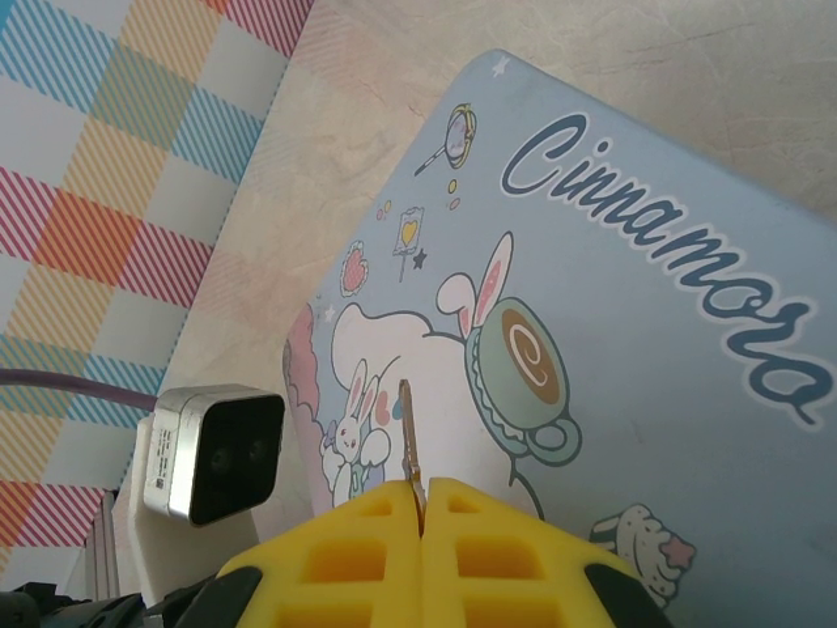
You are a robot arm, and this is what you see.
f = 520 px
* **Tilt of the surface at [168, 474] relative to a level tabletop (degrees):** 34
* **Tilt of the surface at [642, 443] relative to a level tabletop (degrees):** 3
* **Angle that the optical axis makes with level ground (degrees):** 37
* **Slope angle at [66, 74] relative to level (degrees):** 90
